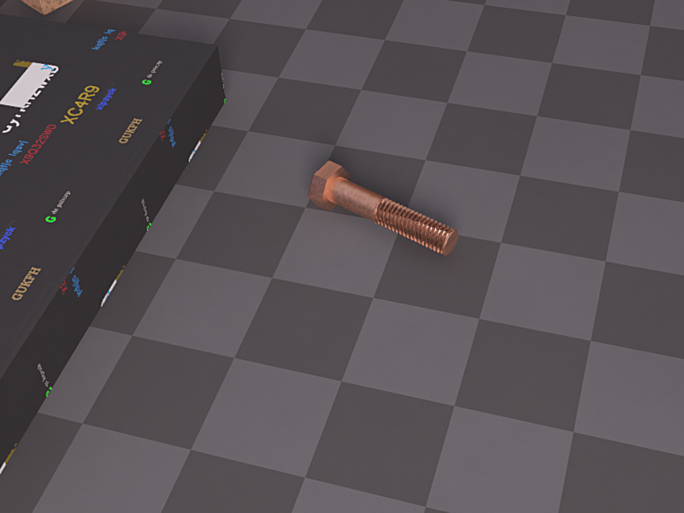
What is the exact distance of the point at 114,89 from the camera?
32.2 centimetres

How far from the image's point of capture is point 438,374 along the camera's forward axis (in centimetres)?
27.1

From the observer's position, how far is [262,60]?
1.210ft

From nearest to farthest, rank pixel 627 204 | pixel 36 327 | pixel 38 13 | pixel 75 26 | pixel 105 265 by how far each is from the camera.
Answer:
pixel 36 327
pixel 105 265
pixel 627 204
pixel 75 26
pixel 38 13

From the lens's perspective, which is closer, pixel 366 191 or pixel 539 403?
pixel 539 403

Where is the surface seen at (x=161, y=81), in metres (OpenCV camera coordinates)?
(-0.055, -0.053, 0.324)

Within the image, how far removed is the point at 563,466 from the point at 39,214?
0.495 ft

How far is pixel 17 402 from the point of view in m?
0.26

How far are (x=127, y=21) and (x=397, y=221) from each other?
0.15 meters

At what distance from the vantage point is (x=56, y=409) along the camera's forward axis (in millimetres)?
269

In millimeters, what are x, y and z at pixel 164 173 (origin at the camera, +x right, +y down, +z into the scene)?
(-53, -25, 316)

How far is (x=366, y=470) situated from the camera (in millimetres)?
252

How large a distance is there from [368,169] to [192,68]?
0.06 meters

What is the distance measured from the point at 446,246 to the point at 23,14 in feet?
0.66

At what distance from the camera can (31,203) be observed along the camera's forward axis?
0.945ft

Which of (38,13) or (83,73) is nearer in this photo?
(83,73)

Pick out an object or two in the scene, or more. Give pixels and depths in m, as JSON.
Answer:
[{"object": "bolt", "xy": [378, 209], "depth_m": 0.301}]

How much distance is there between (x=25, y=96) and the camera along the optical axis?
0.32m
